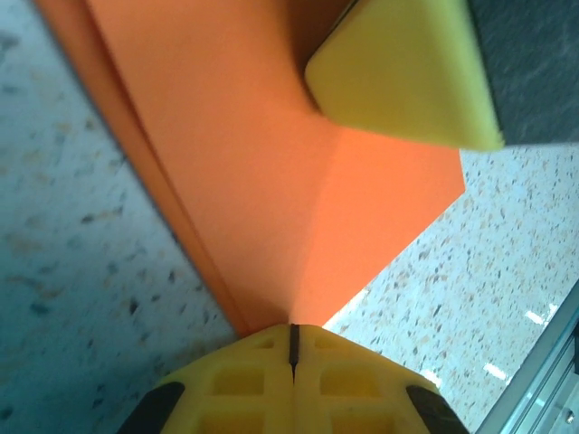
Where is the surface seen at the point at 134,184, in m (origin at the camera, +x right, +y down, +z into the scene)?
(-0.029, -0.006, 0.066)

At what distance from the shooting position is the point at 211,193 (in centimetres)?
7.3

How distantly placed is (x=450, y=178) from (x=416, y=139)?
65 millimetres

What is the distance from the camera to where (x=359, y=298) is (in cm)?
10.9

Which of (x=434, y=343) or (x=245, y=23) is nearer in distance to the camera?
(x=245, y=23)

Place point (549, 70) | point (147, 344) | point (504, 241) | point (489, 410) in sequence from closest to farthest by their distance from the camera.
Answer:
1. point (549, 70)
2. point (147, 344)
3. point (504, 241)
4. point (489, 410)

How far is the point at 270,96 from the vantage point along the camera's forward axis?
7.7 centimetres

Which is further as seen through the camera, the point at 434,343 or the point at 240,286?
the point at 434,343

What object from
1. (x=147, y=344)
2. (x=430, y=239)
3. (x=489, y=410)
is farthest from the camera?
(x=489, y=410)

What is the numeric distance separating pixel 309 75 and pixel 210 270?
4.8 centimetres

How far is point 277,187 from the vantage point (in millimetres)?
82

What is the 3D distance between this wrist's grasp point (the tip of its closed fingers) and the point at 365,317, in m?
0.031

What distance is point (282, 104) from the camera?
79 mm

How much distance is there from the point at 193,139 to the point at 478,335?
159mm

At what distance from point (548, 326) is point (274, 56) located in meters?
0.244

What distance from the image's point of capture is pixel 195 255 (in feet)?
0.245

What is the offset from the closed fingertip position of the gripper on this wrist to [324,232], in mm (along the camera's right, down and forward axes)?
(8, -30, 1)

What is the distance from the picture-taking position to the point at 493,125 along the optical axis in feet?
0.192

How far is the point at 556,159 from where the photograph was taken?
0.579 feet

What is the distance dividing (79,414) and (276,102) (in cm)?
7.5

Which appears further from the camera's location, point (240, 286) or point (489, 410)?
point (489, 410)

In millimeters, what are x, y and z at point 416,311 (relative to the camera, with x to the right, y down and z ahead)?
(47, 35, 129)

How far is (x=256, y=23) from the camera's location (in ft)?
0.235

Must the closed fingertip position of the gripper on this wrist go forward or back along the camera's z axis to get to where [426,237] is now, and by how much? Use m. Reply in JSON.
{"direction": "forward", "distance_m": 0.030}

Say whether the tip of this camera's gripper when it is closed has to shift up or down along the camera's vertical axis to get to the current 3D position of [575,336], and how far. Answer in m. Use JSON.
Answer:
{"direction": "down", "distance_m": 0.053}

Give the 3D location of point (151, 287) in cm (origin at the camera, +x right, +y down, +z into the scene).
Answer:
(-2.8, 1.4, 7.2)
